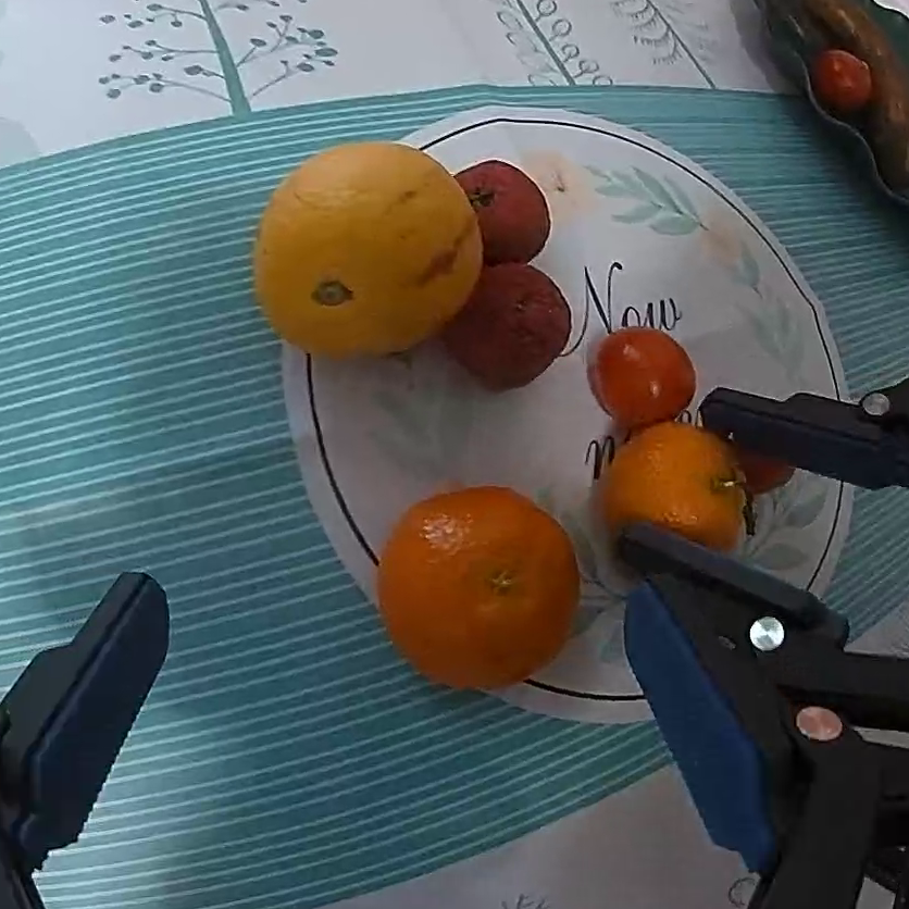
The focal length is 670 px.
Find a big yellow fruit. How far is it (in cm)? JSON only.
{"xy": [365, 245], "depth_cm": 13.7}
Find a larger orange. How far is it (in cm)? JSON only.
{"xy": [481, 589], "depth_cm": 13.1}
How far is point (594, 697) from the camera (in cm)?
16.1
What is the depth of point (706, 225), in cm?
22.1
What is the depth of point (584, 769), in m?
0.155
